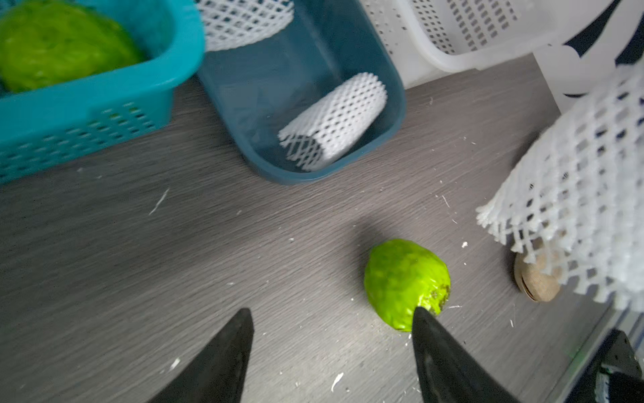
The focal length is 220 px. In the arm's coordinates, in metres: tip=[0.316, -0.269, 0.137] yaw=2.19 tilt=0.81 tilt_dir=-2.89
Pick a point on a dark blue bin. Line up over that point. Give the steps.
Dark blue bin: pixel (265, 80)
Going straight down, the gripper lands at: (281, 289)
Error right in the picture ≈ -0.028 m
Error up in the picture ≈ 0.191 m
Picture right, in the arm's axes = (cos(yaw), sin(yaw)) = (cos(2.19), sin(2.19)) = (-0.580, 0.814)
Picture up, in the arm's axes = (-sin(yaw), cos(yaw)) = (-0.814, -0.580)
Move = error right * picture right + error up * picture up = -0.028 * (-0.580, 0.814) + 0.191 * (-0.814, -0.580) = (-0.139, -0.134) m
Target = tip + move = (0.316, -0.269) + (-0.139, -0.134) = (0.177, -0.403) m
Distance to move = sqrt((-0.139)^2 + (-0.134)^2) = 0.193 m
Lined up to begin with (within 0.02 m)? 0.193 >= 0.02, so no
